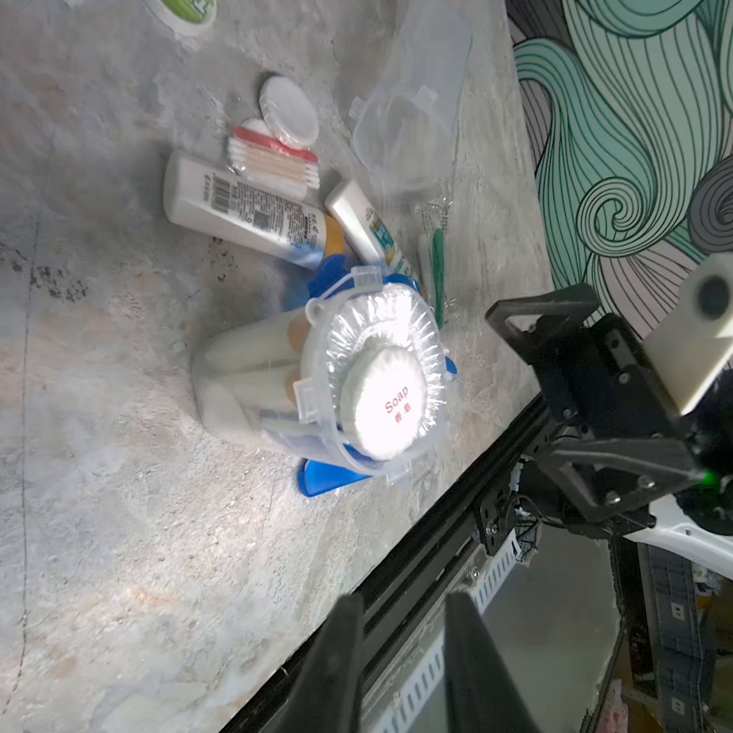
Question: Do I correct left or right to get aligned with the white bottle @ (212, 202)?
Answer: I'd say left.

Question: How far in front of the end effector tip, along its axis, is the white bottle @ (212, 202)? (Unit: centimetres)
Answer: 19.2 centimetres more.

